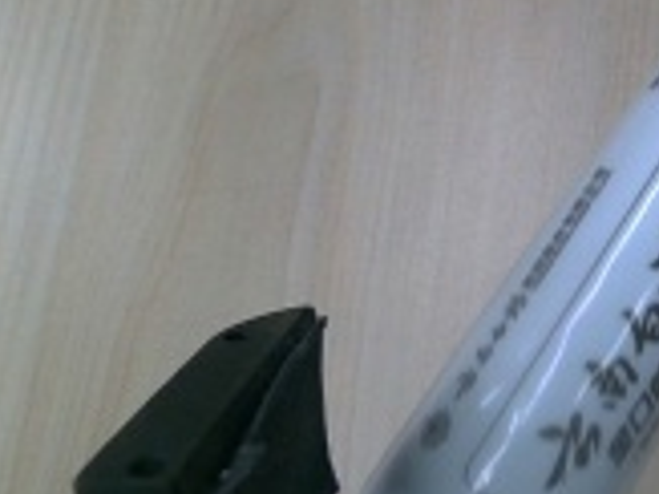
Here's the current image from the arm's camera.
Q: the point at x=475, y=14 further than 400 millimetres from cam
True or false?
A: False.
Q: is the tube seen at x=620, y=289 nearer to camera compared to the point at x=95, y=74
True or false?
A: True.
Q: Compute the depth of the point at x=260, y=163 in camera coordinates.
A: 214 millimetres.
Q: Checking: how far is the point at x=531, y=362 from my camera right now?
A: 95 millimetres.
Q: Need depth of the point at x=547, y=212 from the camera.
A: 185 millimetres.
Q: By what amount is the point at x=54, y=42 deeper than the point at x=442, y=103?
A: 44 millimetres.
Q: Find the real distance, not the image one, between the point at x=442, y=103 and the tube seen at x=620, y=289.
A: 113 millimetres.
